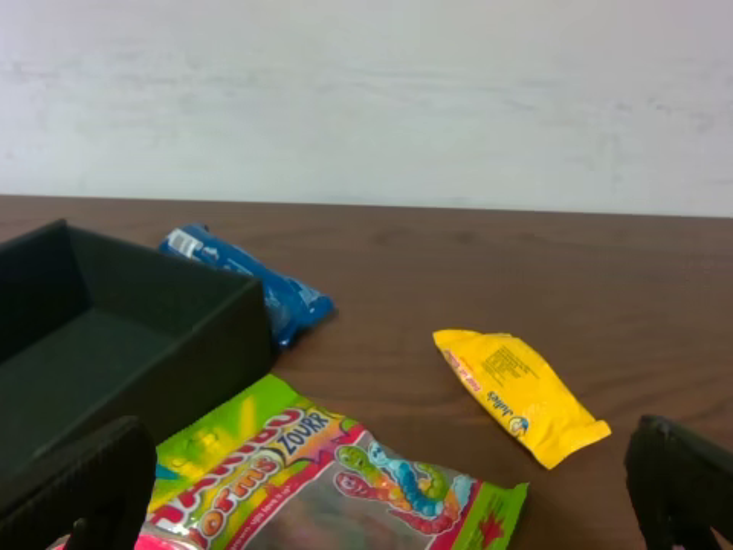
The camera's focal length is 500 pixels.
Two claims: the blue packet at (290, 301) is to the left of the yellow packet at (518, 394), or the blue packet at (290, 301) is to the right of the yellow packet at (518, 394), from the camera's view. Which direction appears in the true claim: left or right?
left
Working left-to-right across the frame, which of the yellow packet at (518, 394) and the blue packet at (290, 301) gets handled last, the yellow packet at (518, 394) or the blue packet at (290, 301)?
the yellow packet
